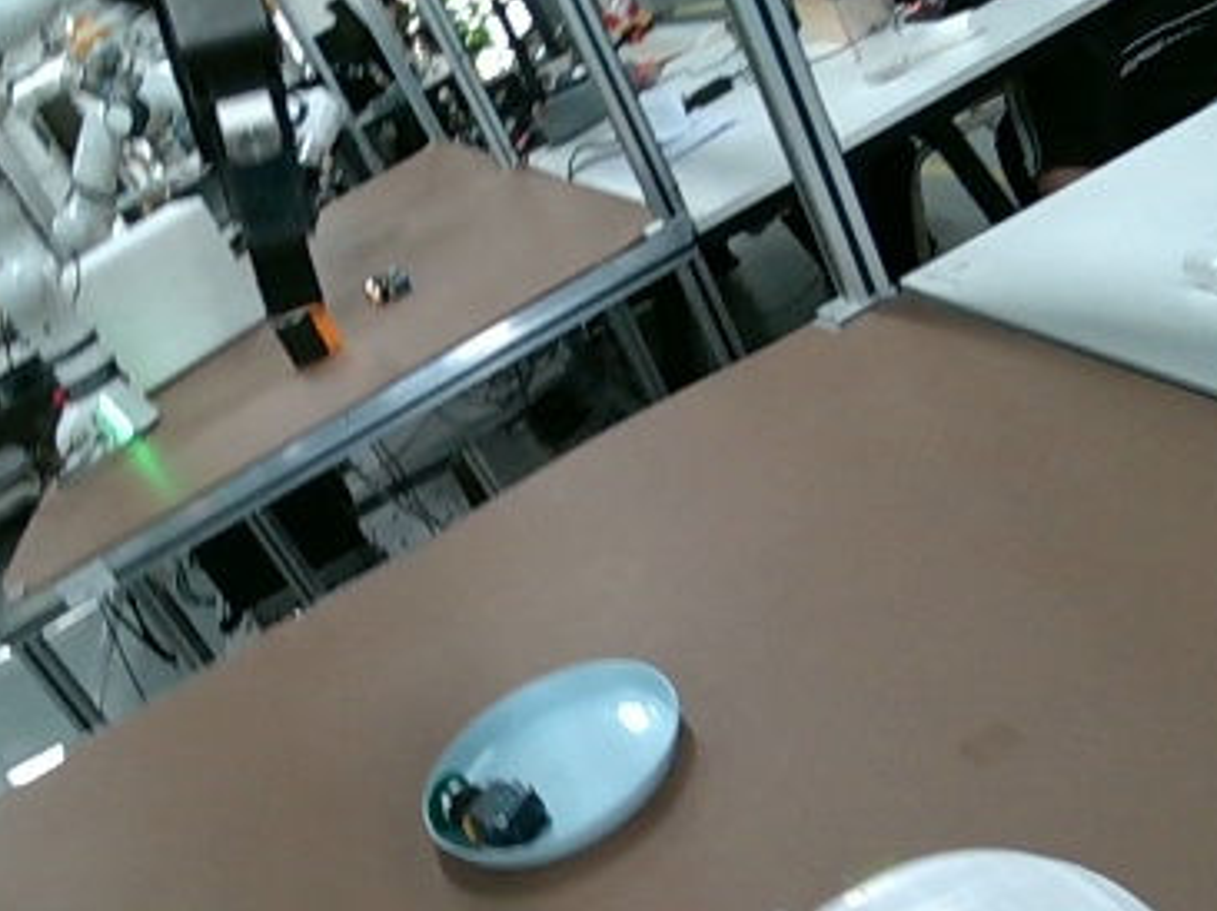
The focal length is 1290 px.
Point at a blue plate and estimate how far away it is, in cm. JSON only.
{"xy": [586, 736], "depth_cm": 84.9}
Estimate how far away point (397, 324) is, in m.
2.221
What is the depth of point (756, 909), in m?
0.662
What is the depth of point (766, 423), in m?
1.157
